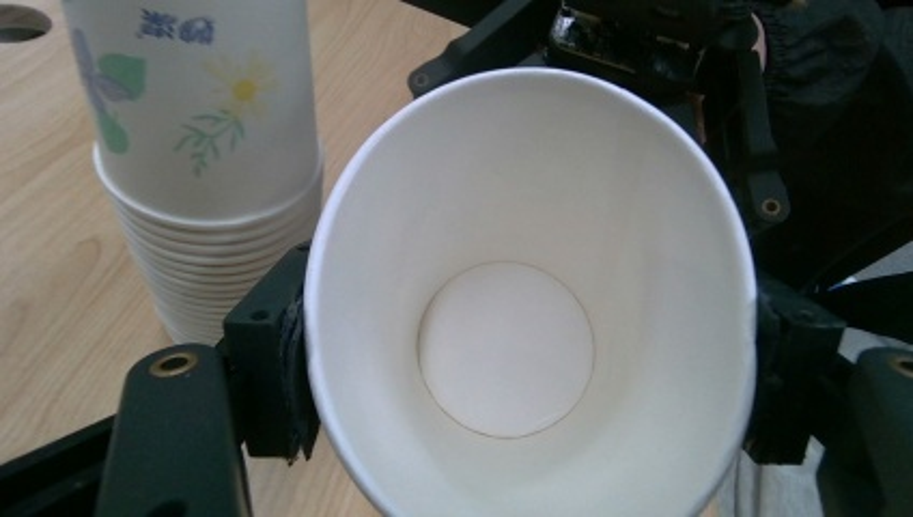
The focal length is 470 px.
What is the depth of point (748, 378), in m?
0.069
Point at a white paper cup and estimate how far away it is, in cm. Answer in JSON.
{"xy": [530, 281], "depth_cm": 12.2}
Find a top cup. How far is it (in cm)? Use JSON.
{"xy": [194, 67], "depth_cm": 11.1}
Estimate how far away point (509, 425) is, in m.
0.112
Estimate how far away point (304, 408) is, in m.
0.073
